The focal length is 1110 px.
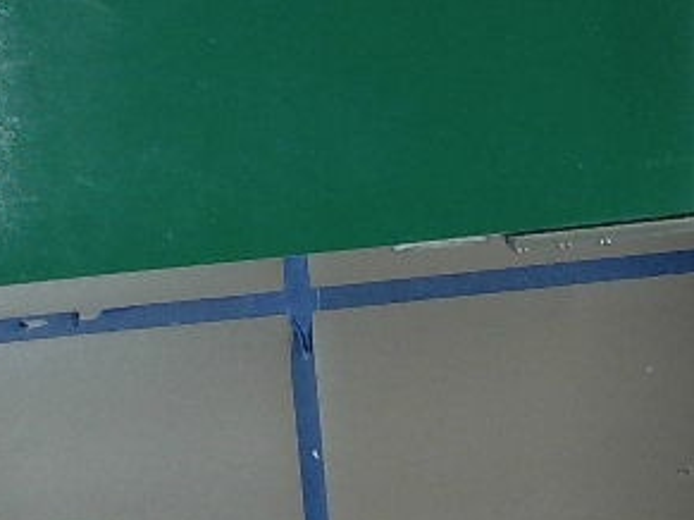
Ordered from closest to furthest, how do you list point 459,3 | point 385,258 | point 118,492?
point 459,3
point 385,258
point 118,492

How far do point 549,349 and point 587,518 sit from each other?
0.082 metres

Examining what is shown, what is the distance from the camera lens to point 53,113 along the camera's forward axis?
352 millimetres

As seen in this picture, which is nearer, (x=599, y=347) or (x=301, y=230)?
(x=301, y=230)

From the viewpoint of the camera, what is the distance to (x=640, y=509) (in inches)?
19.46

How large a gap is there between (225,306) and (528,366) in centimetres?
12.8

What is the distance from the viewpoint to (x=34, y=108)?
1.153 feet

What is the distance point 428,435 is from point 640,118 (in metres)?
0.177

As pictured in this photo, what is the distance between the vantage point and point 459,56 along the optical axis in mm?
353

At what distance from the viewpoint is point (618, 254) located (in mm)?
453

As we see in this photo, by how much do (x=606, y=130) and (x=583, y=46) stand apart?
0.029 m

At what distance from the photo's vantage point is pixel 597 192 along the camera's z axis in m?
0.369

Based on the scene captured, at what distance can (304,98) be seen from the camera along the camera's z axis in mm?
355

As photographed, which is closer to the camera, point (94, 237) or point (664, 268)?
point (94, 237)

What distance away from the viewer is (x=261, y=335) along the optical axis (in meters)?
0.457

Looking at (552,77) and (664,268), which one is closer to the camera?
(552,77)

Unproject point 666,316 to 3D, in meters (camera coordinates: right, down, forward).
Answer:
(0.133, 0.023, 0.464)

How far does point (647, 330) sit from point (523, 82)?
155 mm

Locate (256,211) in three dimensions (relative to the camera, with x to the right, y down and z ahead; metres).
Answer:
(-0.030, -0.016, 0.365)

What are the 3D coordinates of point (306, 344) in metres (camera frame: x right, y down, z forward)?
(-0.017, 0.034, 0.459)

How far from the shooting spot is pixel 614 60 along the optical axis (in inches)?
14.04

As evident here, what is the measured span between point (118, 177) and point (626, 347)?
228 mm

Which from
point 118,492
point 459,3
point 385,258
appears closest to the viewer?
point 459,3
